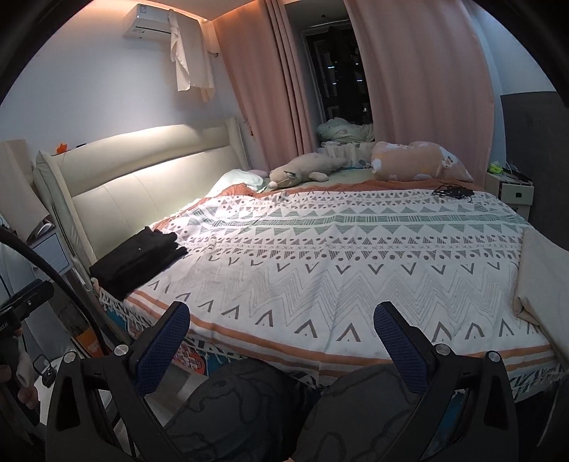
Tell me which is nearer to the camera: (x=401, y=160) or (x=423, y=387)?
(x=423, y=387)

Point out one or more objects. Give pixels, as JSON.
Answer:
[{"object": "cream cloth", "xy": [542, 280]}]

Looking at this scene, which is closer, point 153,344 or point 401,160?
point 153,344

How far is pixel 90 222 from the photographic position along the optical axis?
2.793 feet

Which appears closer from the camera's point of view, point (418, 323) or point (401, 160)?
point (418, 323)

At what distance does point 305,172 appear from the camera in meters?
1.511

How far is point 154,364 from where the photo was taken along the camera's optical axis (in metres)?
0.069

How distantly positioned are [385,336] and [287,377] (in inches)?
13.69

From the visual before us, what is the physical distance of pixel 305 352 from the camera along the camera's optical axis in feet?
1.125

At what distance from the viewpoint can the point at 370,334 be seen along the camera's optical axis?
34.0 centimetres

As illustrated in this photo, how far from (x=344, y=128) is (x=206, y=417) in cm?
206.7

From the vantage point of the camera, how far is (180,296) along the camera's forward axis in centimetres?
56.0

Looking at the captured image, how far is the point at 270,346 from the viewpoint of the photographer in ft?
1.212

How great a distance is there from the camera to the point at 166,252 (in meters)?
0.806

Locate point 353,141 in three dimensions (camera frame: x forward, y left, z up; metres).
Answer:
(1.719, -0.658, 0.846)

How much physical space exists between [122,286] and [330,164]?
156.2cm

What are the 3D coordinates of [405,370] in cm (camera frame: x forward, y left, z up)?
(6.9, -5.4, -5.5)

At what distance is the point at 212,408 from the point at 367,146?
1891mm
